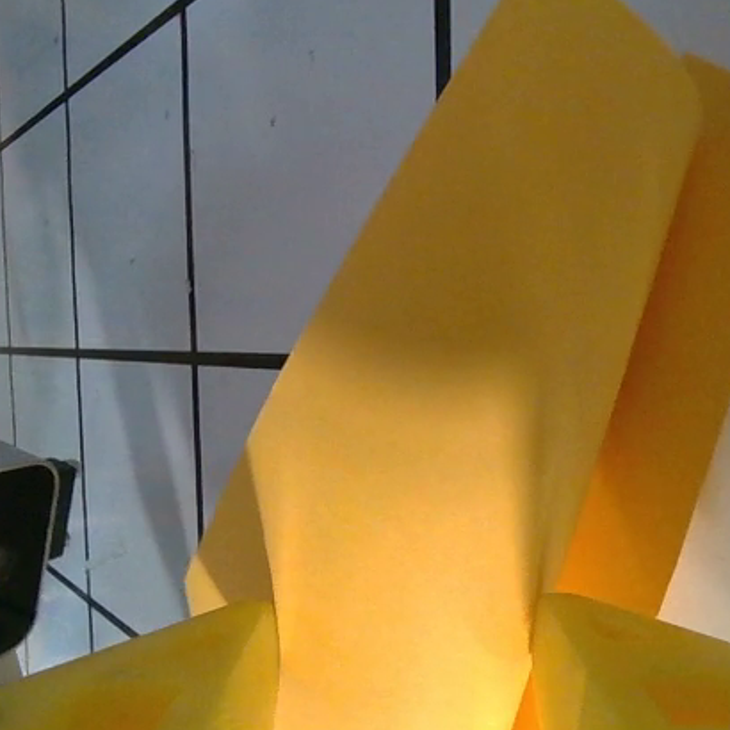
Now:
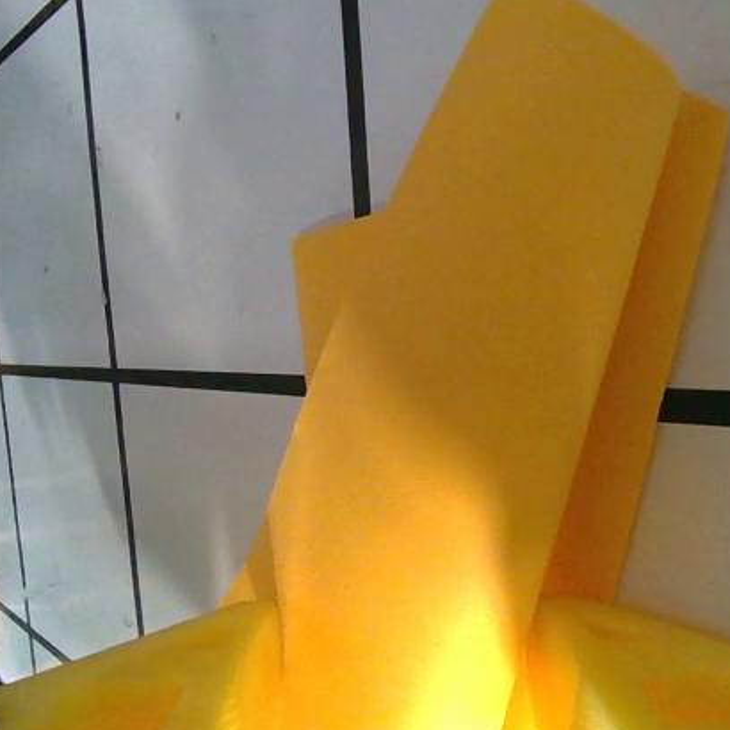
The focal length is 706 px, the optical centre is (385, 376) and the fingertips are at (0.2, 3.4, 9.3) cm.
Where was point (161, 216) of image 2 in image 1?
[250, 213]
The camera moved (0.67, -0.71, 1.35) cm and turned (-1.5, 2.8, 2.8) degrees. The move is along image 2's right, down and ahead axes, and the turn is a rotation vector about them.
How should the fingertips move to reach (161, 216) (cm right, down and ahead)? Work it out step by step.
In image 1: (250, 213)
Lens distortion: small
Corrected for the turn = (250, 213) rotated by (1.5, -2.8, -2.8) degrees = (204, 199)
Disparity in x = 204 - 161 = 43 px
Pixels from centre = 204 - 385 = -181 px
Depth = (focal length * move right - pixels from centre * move ahead) / disparity = (706 * 0.67 - (-181) * 1.35) / 43 = (473.02 - (-244.35)) / 43 = 717.37 / 43 = 16.7 cm
Right of the camera = (x - centre x) * depth / focal length = (161 - 385) * 16.7 / 706 = -5.3 cm
Down from the camera = (y - centre y) * depth / focal length = (216 - 376) * 16.7 / 706 = -3.8 cm
Offset = (right, down, depth) - fingertips = (-5.3, -3.8, 16.7) - (0.2, 3.4, 9.3) = (-5.5, -7.2, 7.4) cm
Between the fingers? no
